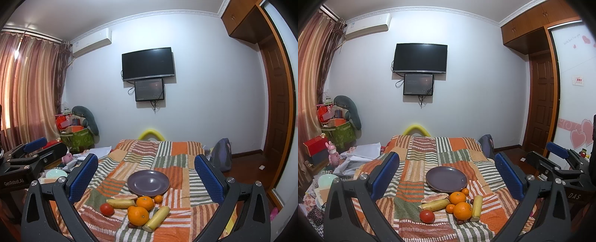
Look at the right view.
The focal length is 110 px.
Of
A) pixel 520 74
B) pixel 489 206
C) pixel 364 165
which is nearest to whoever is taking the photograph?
pixel 489 206

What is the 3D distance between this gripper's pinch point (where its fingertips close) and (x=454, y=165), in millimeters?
549

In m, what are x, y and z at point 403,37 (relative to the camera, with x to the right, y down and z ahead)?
(-0.654, -1.216, 1.273)

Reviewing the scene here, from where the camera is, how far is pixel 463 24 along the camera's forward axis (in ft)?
4.597

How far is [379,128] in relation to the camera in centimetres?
145.8

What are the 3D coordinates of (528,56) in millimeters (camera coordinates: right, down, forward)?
(1678, -1328, 1661)

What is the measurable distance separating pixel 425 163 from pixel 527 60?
8.427 ft

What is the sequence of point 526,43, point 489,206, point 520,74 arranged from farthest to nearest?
point 520,74, point 526,43, point 489,206

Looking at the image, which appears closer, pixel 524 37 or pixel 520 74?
pixel 524 37

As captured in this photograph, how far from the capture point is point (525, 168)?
1382mm

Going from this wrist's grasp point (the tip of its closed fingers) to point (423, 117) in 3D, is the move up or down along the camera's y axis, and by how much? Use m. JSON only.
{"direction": "up", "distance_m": 0.077}

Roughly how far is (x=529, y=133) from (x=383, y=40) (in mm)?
3047

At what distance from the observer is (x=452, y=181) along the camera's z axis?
1.558 feet

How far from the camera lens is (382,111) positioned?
1.430 metres

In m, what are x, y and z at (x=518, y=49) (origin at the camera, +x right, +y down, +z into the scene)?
(1.382, -1.380, 1.589)

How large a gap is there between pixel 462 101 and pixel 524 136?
5.074 ft

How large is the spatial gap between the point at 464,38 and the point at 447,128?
144.3 centimetres

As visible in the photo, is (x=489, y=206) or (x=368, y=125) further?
(x=368, y=125)

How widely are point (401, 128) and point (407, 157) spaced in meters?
0.994

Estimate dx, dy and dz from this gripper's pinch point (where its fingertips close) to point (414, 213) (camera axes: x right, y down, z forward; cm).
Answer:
(-11.3, 27.8, 14.4)

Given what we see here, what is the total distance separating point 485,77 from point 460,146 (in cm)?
131.0

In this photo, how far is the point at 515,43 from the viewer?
142.4cm

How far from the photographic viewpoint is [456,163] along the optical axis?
63.9cm

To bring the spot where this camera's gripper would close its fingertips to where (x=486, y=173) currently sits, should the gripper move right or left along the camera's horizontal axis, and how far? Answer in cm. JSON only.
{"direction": "right", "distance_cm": 20.7}

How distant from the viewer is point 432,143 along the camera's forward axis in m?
0.862

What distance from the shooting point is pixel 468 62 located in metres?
1.554

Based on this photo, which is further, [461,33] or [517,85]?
[517,85]
